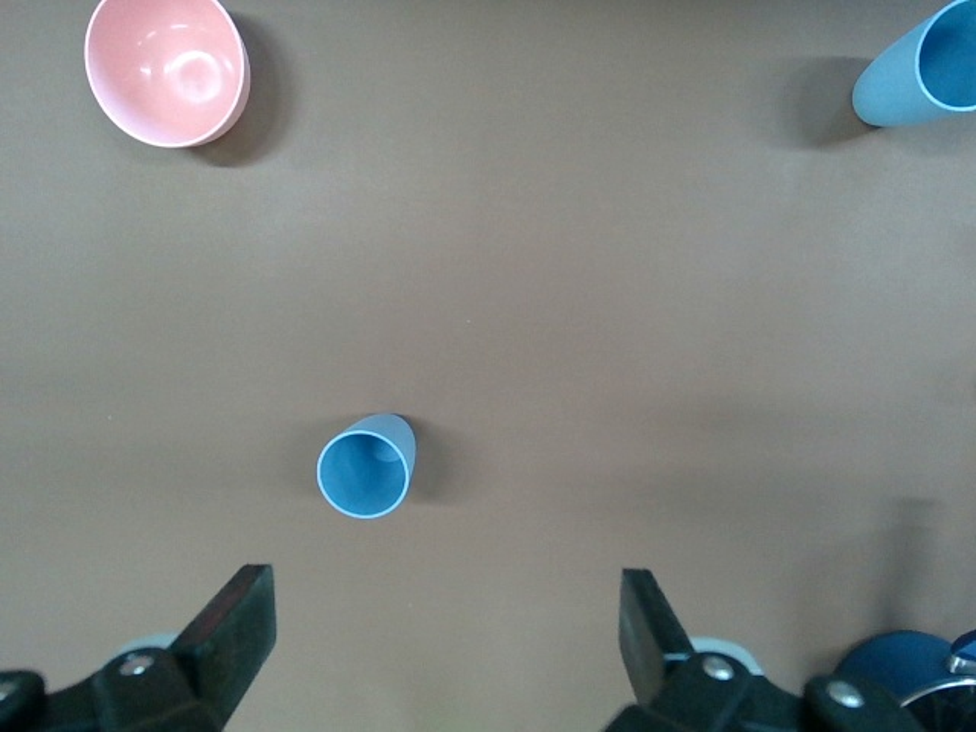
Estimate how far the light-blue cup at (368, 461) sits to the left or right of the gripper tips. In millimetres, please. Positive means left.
107
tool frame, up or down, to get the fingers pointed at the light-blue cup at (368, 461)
down
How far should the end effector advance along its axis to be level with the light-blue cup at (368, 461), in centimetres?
41.3
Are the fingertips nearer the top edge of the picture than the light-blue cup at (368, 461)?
no
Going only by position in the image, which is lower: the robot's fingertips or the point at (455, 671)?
the point at (455, 671)
